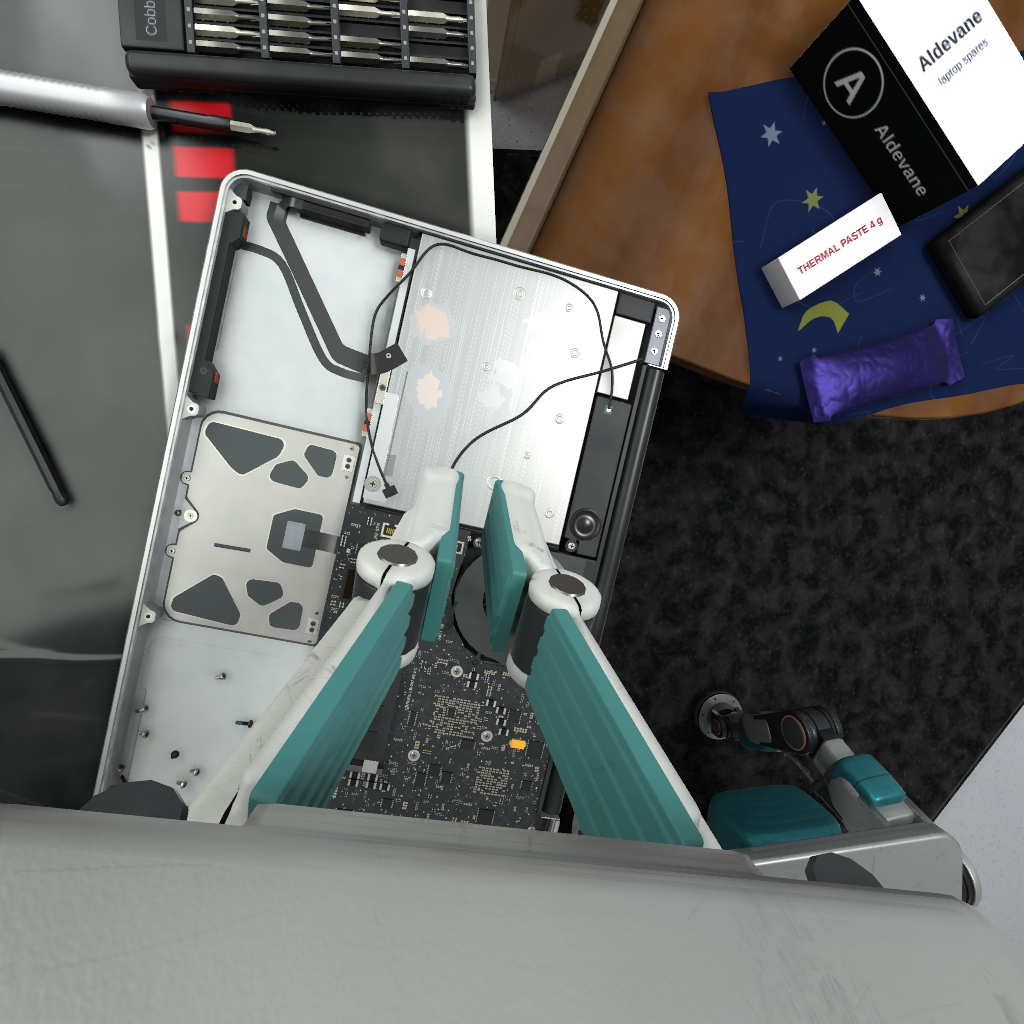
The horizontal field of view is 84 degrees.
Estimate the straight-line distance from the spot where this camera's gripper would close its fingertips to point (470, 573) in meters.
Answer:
0.116

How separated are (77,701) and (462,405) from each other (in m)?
0.243

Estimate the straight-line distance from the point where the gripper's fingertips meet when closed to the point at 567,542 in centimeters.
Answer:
12.7

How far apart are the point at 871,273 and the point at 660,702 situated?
84.2cm

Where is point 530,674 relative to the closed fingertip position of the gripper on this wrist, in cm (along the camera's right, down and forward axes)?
(1.6, 3.1, -4.3)

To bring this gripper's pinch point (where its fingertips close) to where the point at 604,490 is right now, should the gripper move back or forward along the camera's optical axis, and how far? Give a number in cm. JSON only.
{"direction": "forward", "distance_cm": 12.1}

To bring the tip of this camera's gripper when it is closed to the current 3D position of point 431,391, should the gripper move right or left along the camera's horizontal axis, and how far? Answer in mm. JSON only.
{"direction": "left", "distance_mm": 27}

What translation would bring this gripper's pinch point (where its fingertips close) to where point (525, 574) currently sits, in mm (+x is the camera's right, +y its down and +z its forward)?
(15, 9, -40)

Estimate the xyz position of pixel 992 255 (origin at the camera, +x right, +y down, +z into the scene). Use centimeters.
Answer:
(48.8, -26.0, 57.1)

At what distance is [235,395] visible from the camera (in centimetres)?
27.2

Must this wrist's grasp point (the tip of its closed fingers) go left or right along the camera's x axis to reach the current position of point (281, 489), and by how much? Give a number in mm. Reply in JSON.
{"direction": "left", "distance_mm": 101}

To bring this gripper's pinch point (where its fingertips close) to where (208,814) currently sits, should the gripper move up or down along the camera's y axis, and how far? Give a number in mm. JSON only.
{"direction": "down", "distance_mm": 32}

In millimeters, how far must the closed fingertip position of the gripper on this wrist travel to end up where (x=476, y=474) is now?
113

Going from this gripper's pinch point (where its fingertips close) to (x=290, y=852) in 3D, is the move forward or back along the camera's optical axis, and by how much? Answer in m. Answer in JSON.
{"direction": "back", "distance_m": 0.126}

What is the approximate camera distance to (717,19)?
53.5 cm

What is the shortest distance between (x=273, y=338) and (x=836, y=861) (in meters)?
0.287

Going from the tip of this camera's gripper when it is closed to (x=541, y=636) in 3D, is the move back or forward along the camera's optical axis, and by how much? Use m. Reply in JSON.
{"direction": "back", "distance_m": 0.046}

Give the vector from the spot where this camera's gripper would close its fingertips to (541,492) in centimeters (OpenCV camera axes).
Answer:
(2.7, -1.6, 11.6)

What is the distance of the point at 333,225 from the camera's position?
0.271m

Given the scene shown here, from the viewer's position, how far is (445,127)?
0.288 m
